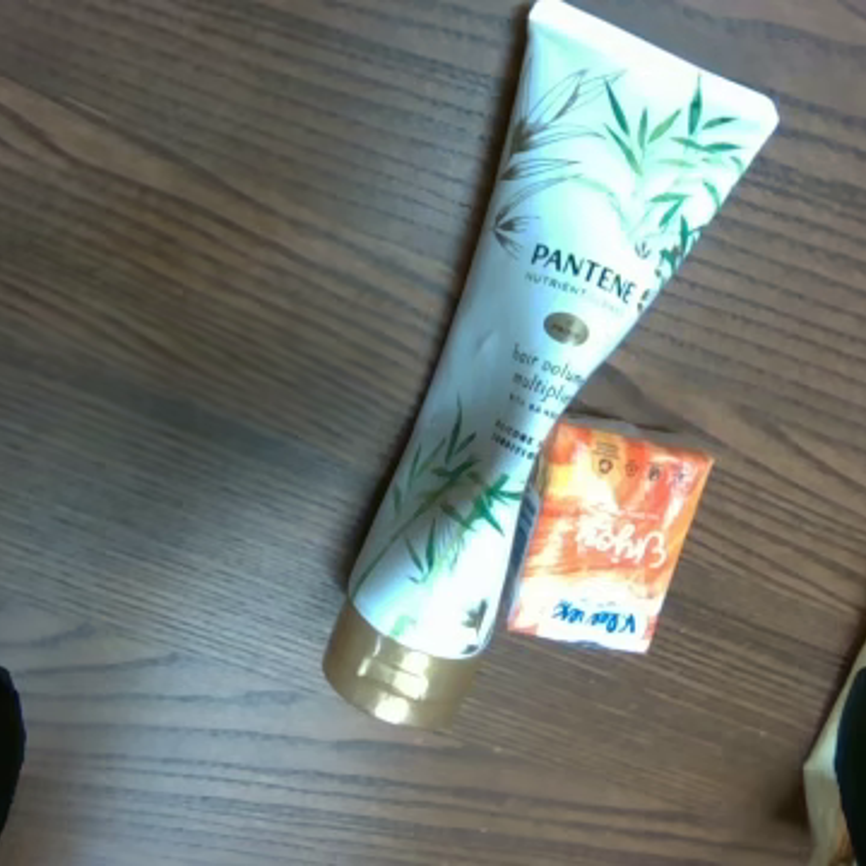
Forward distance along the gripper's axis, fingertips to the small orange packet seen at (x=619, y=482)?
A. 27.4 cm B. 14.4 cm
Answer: B. 14.4 cm
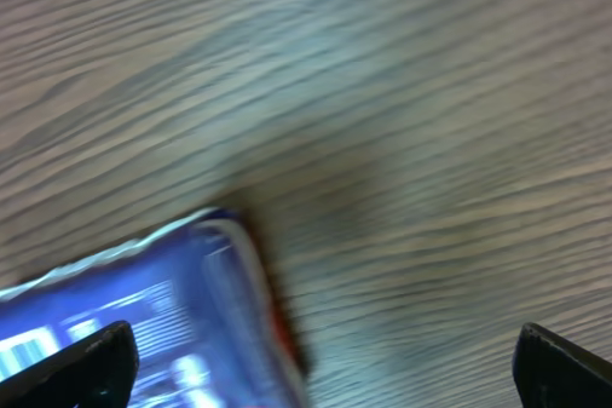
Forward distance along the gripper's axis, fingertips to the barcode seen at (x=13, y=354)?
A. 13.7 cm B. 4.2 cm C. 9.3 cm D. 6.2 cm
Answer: B. 4.2 cm
